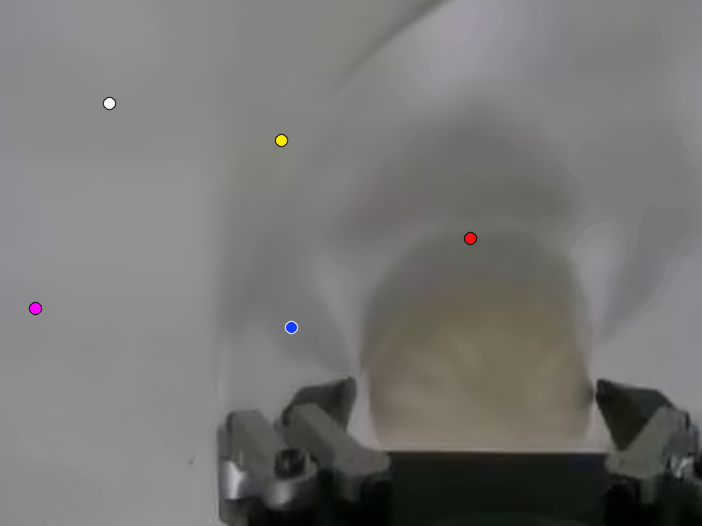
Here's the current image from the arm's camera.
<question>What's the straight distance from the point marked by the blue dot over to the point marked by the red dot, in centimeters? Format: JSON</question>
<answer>{"answer_cm": 7.5}</answer>
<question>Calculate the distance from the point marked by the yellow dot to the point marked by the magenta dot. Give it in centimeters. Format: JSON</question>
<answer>{"answer_cm": 10.8}</answer>
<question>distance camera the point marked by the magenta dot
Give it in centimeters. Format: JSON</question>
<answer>{"answer_cm": 25.0}</answer>
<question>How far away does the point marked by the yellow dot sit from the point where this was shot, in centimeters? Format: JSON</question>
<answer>{"answer_cm": 24.0}</answer>
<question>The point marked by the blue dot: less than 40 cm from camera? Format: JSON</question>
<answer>{"answer": true}</answer>
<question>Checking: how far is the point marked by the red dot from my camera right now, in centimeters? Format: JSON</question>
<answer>{"answer_cm": 24.1}</answer>
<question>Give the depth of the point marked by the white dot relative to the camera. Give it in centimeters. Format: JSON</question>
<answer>{"answer_cm": 24.4}</answer>
